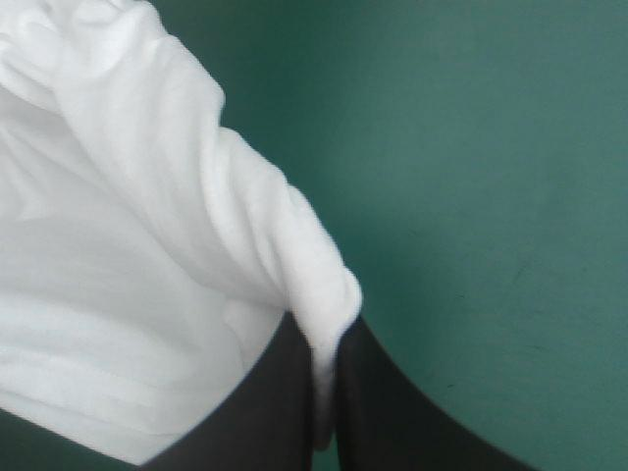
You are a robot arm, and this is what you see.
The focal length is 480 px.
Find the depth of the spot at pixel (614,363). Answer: About 28.8 cm.
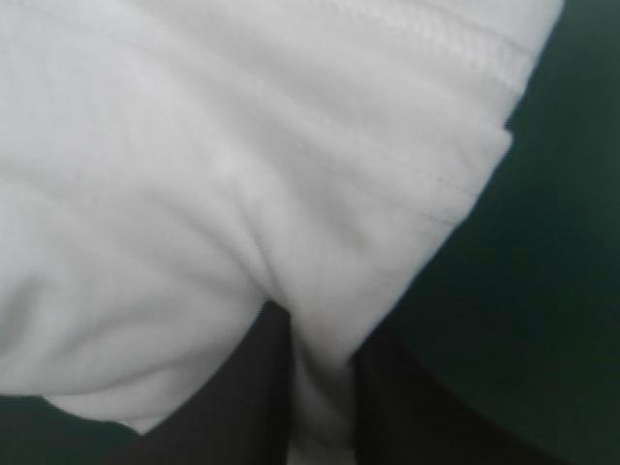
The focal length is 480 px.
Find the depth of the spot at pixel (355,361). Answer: About 9.6 cm.
